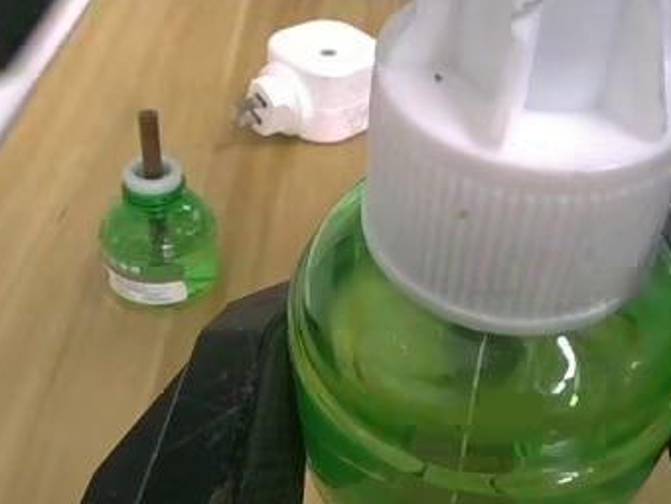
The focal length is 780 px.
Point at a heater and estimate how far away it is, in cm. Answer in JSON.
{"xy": [318, 80], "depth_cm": 37.6}
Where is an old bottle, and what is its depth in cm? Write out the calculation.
Location: (156, 238)
Edge pixels: (109, 207), (210, 207)
Size in pixels = 210 - 109 = 101 px
Actual size ≈ 3.5 cm
Distance from the camera = focal length * actual size / size in pixels = 780 * 3.5 / 101 = 27.0 cm
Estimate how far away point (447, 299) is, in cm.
6.3
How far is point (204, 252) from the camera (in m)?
0.295
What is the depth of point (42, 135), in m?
0.379
